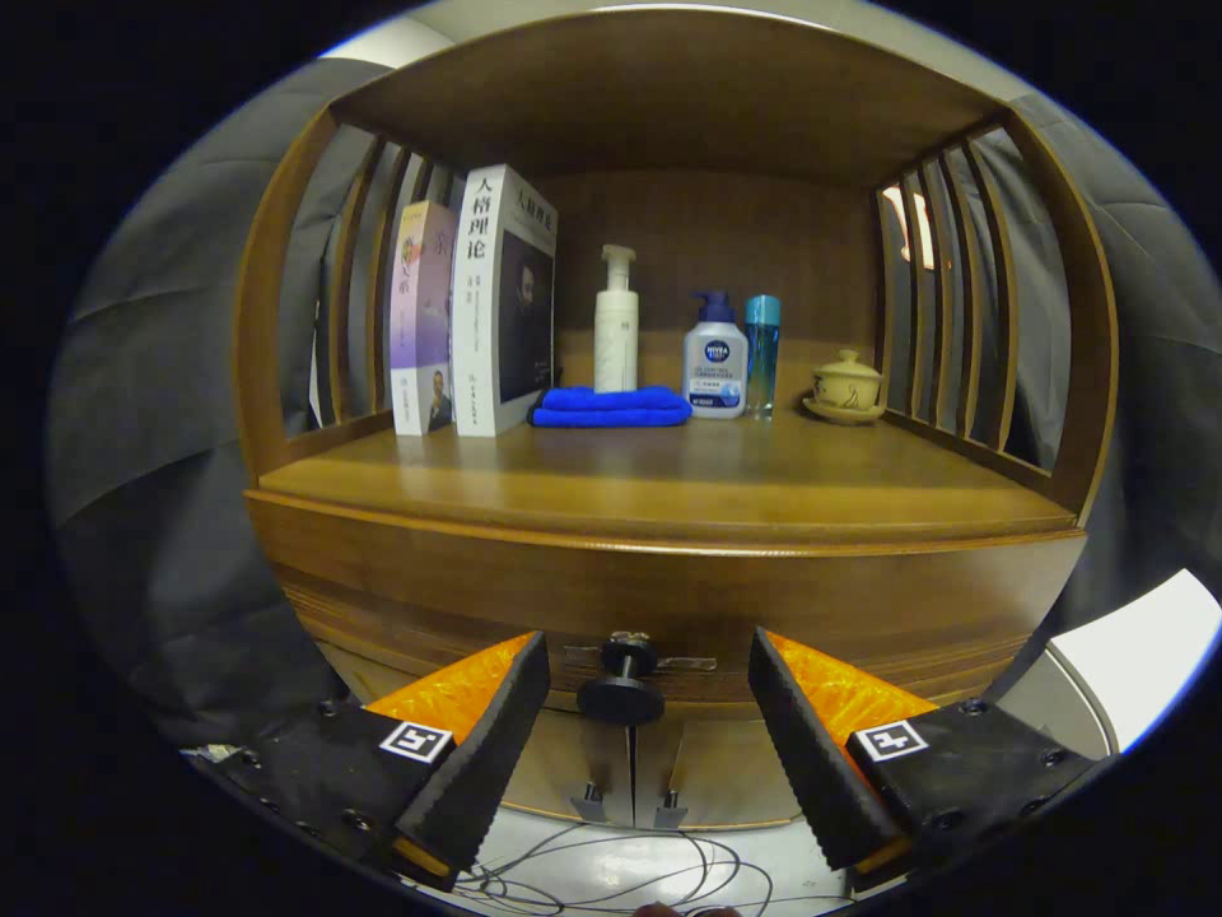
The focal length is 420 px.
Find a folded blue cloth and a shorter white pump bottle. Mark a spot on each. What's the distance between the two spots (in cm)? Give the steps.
Folded blue cloth: pixel (610, 406), depth ~ 33.4 cm
Shorter white pump bottle: pixel (716, 361), depth ~ 36.4 cm
Offset in the image plane ~ 10.7 cm
Depth offset = 36.4 - 33.4 = 3.0 cm
Straight-line distance = sqrt(offset in the image plane**2 + depth offset**2) = sqrt(10.7**2 + 3.0**2) = 11.1 cm
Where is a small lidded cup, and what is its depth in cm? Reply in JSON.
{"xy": [845, 386], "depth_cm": 36.8}
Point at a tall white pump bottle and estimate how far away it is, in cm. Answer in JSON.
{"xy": [616, 325], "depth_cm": 38.1}
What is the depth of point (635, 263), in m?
0.439
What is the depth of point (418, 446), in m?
0.271
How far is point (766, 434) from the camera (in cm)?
31.8
